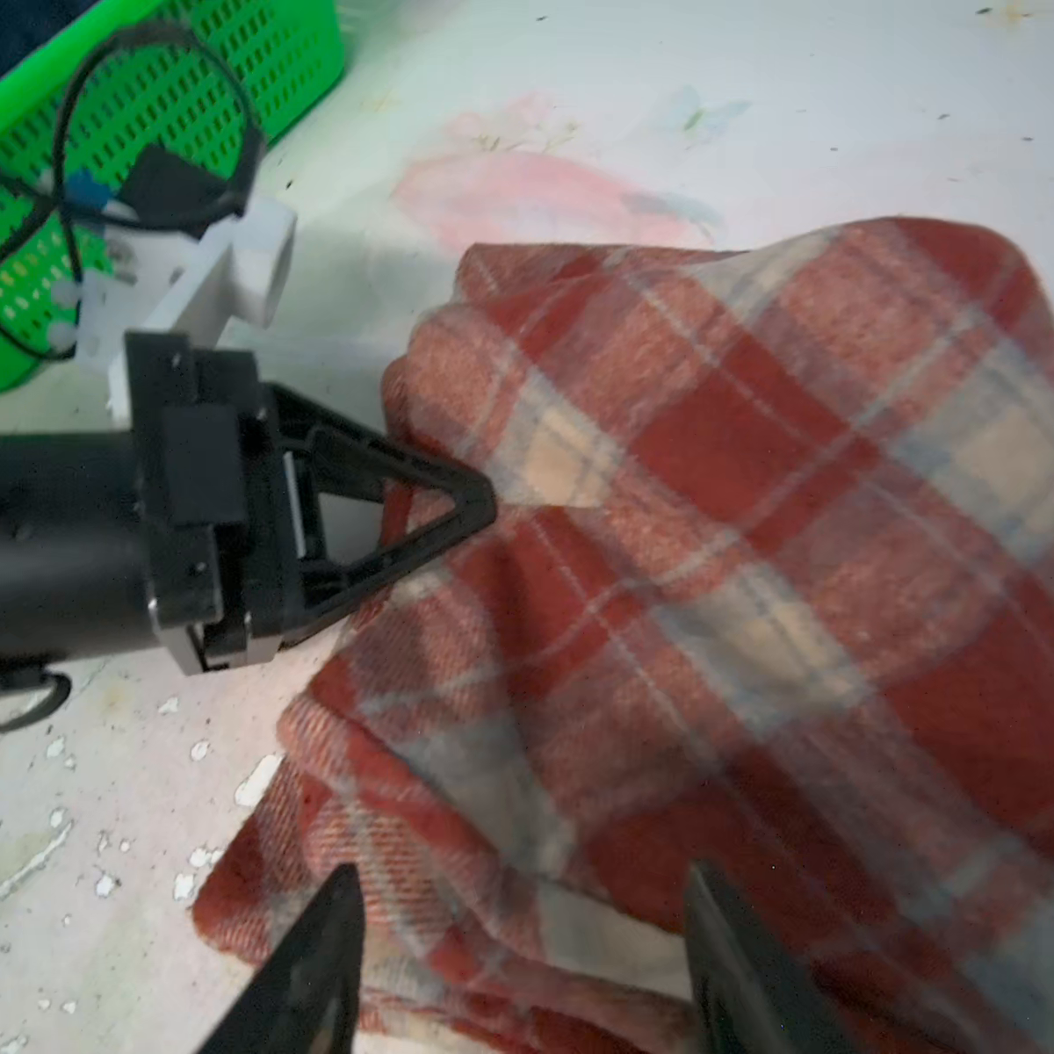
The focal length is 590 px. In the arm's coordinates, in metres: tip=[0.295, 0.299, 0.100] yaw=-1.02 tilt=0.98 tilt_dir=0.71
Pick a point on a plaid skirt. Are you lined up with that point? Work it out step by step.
Plaid skirt: pixel (797, 547)
Spot straight below the gripper: (558, 889)
Error right in the picture ≈ 0.068 m
Error up in the picture ≈ 0.074 m
Picture right, in the arm's axes = (cos(yaw), sin(yaw)) = (cos(-1.02), sin(-1.02)) = (0.523, -0.852)
Picture up, in the arm's axes = (-sin(yaw), cos(yaw)) = (0.852, 0.523)
Move = error right · picture right + error up · picture up = 0.068 · (0.523, -0.852) + 0.074 · (0.852, 0.523) = (0.099, -0.019) m
Target = tip + move = (0.295, 0.299) + (0.099, -0.019) = (0.394, 0.280) m
Distance to move = √(0.099² + (-0.019)²) = 0.101 m
Lined up (within 0.02 m)? 0.101 ≥ 0.02, so no
